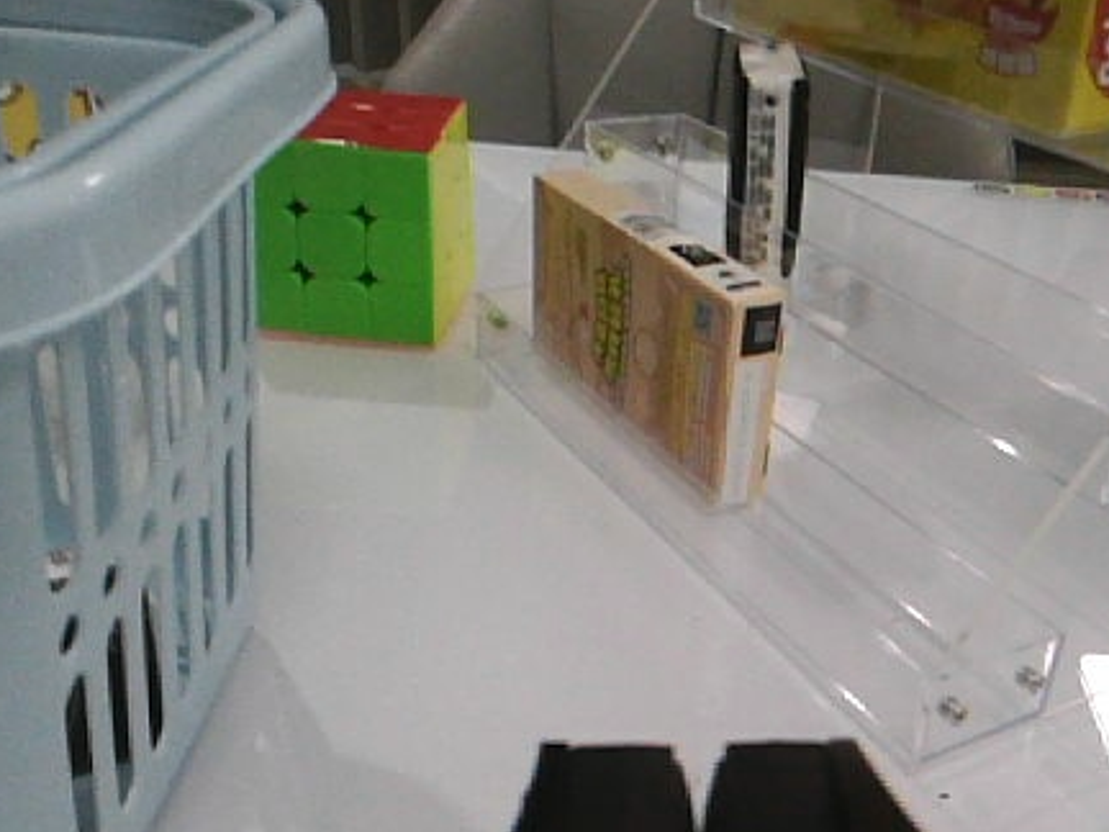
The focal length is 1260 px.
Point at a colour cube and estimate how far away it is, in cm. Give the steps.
Pixel: (363, 199)
Endpoints: (365, 91), (365, 340)
Span in the image = 340 - 91 = 249 px
Physical span ~ 11.7 cm
Distance from the camera = focal length * physical span / span in the image = 1260 * 11.7 / 249 = 59.2 cm
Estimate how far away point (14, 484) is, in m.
0.211
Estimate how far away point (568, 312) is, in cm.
54.4
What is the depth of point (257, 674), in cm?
38.2
